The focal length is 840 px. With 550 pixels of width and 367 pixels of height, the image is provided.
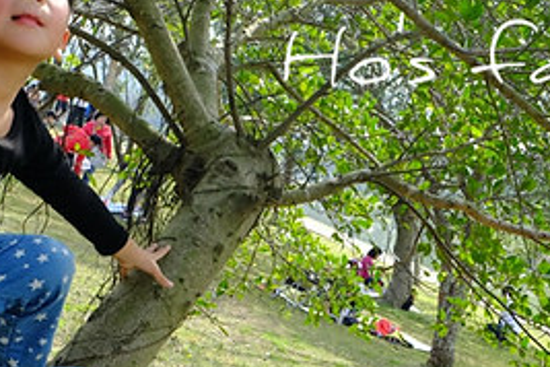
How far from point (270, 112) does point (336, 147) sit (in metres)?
0.47

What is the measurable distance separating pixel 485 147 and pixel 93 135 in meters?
3.53

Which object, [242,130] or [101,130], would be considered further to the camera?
[101,130]

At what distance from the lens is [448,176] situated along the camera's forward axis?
4261mm

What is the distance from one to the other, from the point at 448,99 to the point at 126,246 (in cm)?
267

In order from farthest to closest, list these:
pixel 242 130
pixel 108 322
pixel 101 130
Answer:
pixel 101 130 → pixel 242 130 → pixel 108 322

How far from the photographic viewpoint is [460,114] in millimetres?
4373

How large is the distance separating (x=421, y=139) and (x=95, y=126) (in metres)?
3.63

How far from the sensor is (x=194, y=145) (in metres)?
2.86

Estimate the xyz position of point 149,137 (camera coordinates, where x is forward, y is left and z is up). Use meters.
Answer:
(3.04, 0.46, 0.17)

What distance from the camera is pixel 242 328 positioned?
11.1 meters

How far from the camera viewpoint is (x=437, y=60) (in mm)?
3732

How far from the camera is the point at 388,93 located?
9.37m

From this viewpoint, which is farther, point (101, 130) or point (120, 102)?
point (101, 130)

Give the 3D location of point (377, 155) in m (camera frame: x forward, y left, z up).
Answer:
(5.22, -0.63, 0.17)

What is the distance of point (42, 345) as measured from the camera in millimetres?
2000

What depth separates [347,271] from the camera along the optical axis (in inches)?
231

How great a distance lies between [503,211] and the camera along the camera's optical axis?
4231 mm

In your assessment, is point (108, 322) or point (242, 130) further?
point (242, 130)

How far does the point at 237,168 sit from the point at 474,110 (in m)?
1.92

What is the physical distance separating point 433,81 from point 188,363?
481 centimetres

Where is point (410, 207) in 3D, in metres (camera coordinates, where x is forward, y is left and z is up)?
(3.35, -0.53, -0.09)

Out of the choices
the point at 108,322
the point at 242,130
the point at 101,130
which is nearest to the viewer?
the point at 108,322
